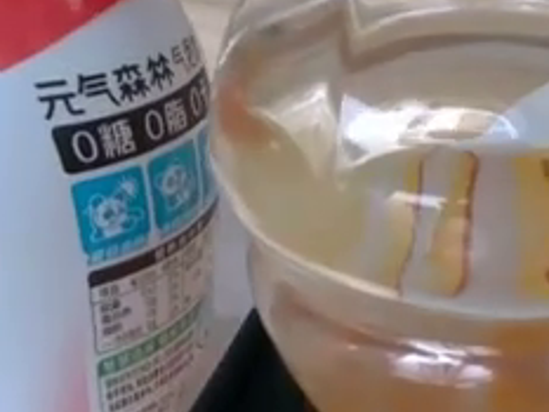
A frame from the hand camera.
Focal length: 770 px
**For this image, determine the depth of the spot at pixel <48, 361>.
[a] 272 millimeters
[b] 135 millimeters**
[b] 135 millimeters

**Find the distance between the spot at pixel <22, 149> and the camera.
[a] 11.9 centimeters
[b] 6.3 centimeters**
[a] 11.9 centimeters

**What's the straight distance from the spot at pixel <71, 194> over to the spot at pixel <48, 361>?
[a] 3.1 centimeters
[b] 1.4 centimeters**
[a] 3.1 centimeters

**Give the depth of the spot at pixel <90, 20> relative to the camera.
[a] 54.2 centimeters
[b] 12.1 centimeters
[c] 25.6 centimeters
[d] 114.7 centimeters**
[b] 12.1 centimeters

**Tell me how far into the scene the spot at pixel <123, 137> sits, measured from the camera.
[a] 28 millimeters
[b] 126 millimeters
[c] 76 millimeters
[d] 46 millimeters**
[b] 126 millimeters

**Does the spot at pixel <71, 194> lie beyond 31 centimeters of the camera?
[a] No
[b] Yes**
[a] No

